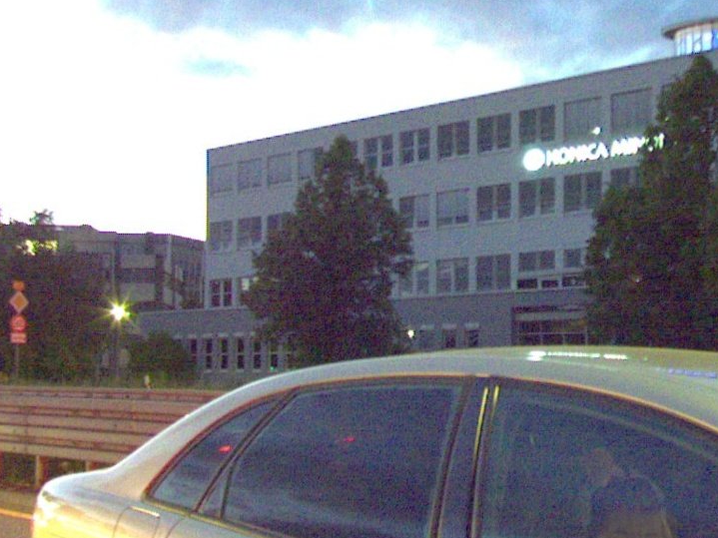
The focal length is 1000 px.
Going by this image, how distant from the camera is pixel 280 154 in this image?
207 feet

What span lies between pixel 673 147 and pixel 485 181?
1861cm

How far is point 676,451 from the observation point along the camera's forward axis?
278cm

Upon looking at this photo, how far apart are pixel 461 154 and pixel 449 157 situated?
730 mm

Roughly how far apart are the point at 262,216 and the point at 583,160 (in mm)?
22329

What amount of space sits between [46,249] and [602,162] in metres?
28.9

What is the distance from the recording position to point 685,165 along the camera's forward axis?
33993 mm

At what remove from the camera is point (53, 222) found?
54.0m

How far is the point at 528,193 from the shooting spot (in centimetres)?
5173

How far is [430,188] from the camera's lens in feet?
182

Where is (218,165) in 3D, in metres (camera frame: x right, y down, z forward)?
(-9.05, -6.55, 66.63)

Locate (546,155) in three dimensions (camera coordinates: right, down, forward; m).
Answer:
(9.72, -5.64, 51.17)

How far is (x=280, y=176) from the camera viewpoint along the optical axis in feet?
207

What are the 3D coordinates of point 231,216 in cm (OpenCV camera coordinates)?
(-813, -328, 6552)

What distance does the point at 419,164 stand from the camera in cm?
6346

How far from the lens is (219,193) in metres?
66.5

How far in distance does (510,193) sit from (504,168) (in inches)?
54.4

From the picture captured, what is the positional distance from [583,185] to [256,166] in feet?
76.0
